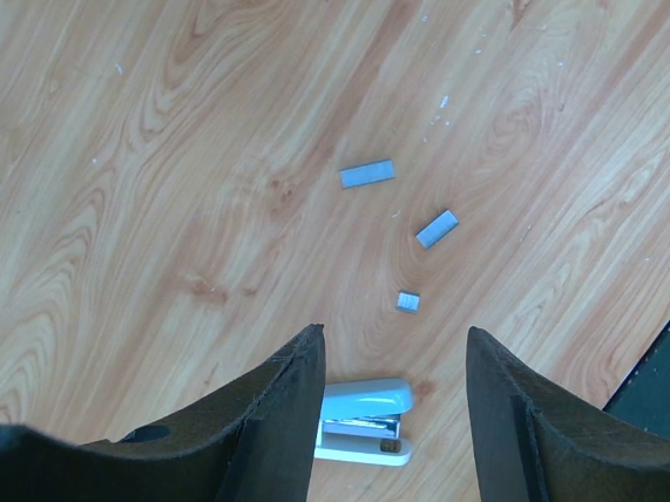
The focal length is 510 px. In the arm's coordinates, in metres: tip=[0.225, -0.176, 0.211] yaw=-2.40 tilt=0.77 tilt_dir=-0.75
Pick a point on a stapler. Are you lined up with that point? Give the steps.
Stapler: pixel (363, 406)
Going straight down, the gripper lands at: (417, 265)
Error right in the image ≈ -0.034 m
Error up in the image ≈ -0.092 m
Image right, in the arm's axes = (cos(yaw), sin(yaw)) = (cos(-2.40), sin(-2.40)) = (-0.737, -0.675)
Image up, in the arm's axes = (-sin(yaw), cos(yaw)) = (0.675, -0.737)
Move = error right · image right + error up · image up = -0.034 · (-0.737, -0.675) + (-0.092) · (0.675, -0.737) = (-0.037, 0.091) m
Goal = tip + move = (0.225, -0.176) + (-0.037, 0.091) = (0.188, -0.085) m
Length of the move = √((-0.037)² + 0.091²) = 0.098 m
Lined up (within 0.02 m)? 0.098 ≥ 0.02, so no
